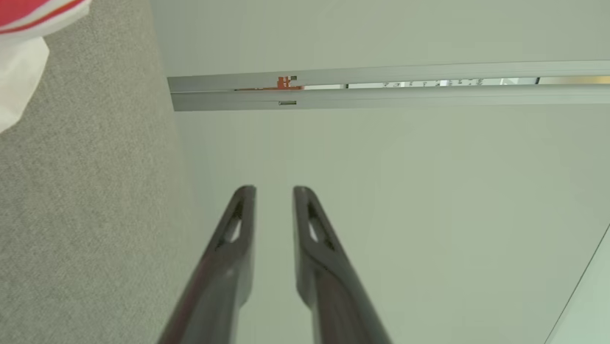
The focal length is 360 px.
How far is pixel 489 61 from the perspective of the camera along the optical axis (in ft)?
2.27

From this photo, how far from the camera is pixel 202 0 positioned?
62.6 centimetres

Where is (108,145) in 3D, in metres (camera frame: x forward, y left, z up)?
(0.237, 0.136, 0.019)

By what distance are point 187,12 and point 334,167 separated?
0.42 metres

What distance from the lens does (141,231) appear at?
0.28 m

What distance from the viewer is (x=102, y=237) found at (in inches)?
8.94

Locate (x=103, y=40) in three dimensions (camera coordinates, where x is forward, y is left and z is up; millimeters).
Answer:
(233, 138, 90)

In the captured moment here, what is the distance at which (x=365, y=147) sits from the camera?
77.8 centimetres

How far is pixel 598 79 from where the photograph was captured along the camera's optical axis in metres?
0.70

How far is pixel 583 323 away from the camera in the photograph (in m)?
1.02

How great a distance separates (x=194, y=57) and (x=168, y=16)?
8.3 cm

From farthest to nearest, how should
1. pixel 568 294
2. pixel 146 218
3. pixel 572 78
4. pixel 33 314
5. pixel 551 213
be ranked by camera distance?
pixel 568 294 → pixel 551 213 → pixel 572 78 → pixel 146 218 → pixel 33 314

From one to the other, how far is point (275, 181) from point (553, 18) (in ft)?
1.93

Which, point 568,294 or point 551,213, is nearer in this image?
point 551,213

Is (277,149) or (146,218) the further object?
(277,149)

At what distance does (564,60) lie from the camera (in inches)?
27.16

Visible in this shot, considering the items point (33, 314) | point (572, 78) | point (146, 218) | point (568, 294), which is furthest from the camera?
point (568, 294)

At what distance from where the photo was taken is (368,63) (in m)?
0.69

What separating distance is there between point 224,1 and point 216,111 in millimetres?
209

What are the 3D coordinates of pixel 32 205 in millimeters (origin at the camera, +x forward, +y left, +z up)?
(168, 139, -17)

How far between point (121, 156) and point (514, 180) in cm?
79.8

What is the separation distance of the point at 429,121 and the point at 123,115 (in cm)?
62.3

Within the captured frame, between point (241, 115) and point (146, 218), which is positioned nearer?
point (146, 218)
